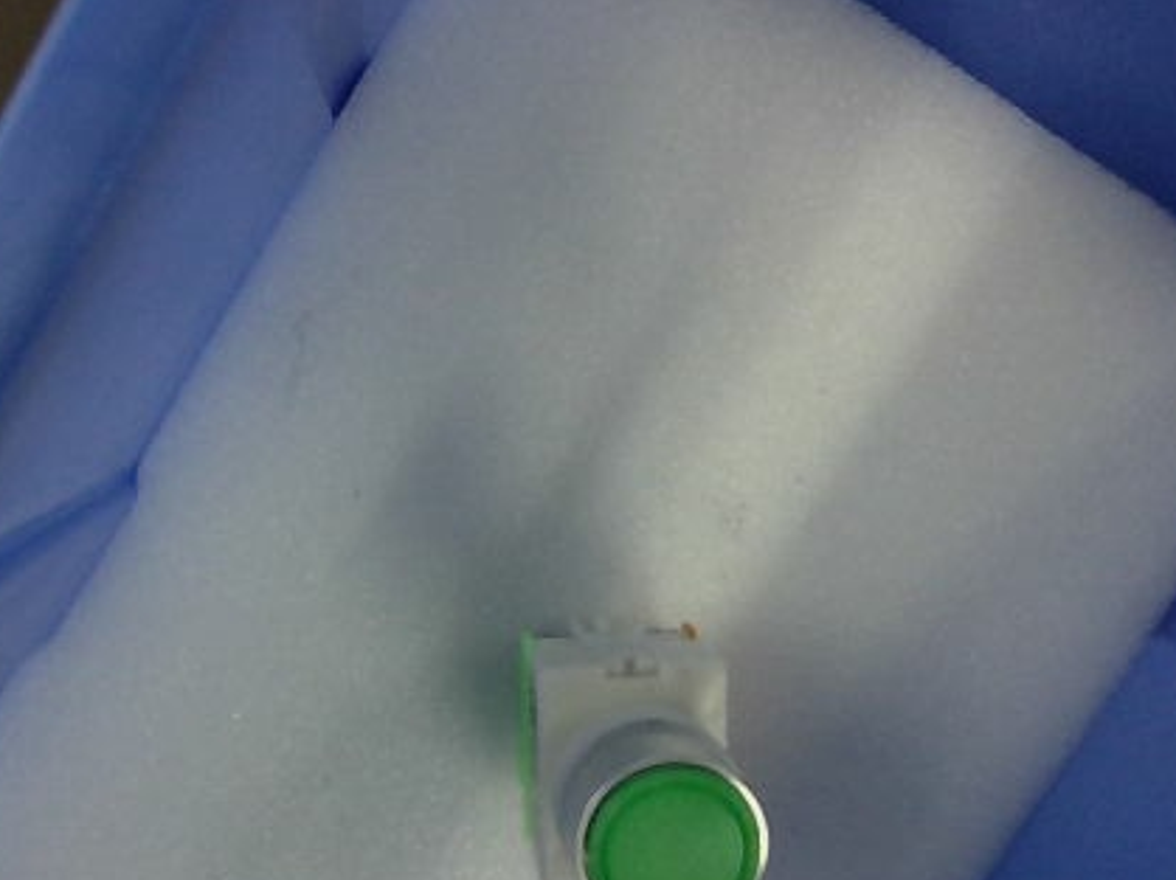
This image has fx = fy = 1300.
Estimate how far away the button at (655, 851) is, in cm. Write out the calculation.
Real span ≈ 2.8 cm
Opposite edges: (583, 851), (763, 851)
Span in pixels = 763 - 583 = 180 px
Depth = focal length · real span / span in pixels = 1300 · 2.8 / 180 = 20.2 cm
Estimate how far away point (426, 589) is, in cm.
26.2
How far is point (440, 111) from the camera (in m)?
0.249
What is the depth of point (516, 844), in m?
0.270
